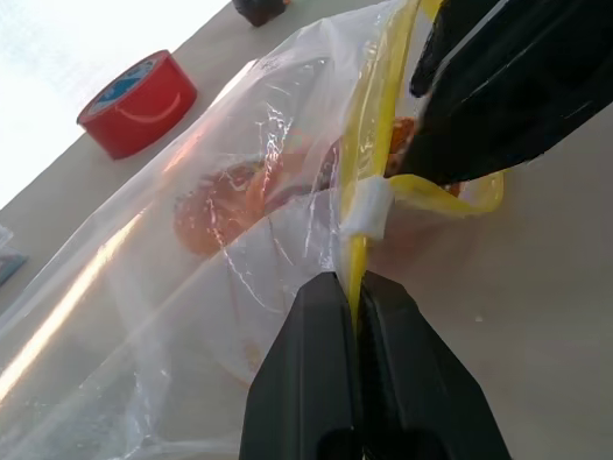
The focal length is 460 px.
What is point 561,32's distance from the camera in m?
0.079

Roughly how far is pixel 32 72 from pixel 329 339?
0.847 m

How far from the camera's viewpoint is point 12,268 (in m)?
0.384

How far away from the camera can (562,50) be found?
0.082m

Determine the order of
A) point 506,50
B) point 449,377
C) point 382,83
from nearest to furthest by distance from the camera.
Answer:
point 449,377
point 506,50
point 382,83

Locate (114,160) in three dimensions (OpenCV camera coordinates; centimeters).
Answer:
(-19.5, -7.1, 46.9)

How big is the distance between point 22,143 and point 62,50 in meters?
0.167

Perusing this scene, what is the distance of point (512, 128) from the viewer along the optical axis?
99mm

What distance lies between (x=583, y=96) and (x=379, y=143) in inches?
1.56

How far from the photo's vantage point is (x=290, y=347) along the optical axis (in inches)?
2.73

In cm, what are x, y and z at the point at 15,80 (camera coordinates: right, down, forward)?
(-45.9, -23.6, 72.7)

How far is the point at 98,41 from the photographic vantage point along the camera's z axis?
0.789 meters

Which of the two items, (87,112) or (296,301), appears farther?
(87,112)

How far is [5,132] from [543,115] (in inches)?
32.96

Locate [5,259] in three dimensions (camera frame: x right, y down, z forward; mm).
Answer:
(-252, 24, 378)

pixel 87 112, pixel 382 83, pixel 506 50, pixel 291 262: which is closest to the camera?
pixel 506 50

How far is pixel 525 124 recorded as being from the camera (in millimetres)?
97

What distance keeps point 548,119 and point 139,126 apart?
406mm

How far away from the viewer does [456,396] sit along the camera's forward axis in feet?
0.207

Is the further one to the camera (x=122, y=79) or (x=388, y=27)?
(x=122, y=79)

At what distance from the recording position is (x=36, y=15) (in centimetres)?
72.8
